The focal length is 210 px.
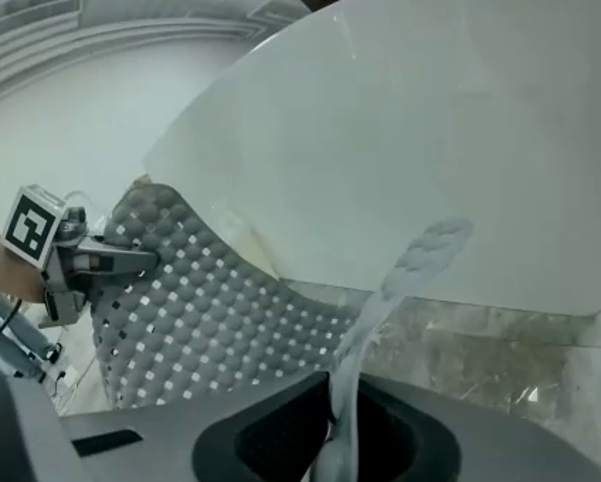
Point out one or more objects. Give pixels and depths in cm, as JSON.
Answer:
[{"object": "marble floor", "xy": [518, 356], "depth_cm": 22.3}]

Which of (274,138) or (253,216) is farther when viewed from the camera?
(253,216)

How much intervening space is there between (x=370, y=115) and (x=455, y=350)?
0.423m

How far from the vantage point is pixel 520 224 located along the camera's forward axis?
0.225m

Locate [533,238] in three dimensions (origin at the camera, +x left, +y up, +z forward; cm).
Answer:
(-36.0, 1.5, 21.9)

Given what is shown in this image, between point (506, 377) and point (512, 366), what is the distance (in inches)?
1.00

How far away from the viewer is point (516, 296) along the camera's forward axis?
0.278 meters

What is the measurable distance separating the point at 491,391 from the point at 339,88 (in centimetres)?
52.9

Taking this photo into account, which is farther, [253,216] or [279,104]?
[253,216]

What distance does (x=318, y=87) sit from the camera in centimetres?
29.6

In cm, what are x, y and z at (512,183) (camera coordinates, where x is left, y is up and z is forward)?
(-28.7, 9.1, 20.9)

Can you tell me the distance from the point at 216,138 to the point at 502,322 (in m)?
0.732

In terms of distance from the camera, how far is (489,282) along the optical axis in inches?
11.94

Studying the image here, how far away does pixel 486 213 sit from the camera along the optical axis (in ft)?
0.830

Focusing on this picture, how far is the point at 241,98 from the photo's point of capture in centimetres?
37.8

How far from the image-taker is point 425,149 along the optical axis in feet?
0.863

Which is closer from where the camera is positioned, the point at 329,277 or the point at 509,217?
the point at 509,217

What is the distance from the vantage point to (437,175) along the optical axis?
27.2cm
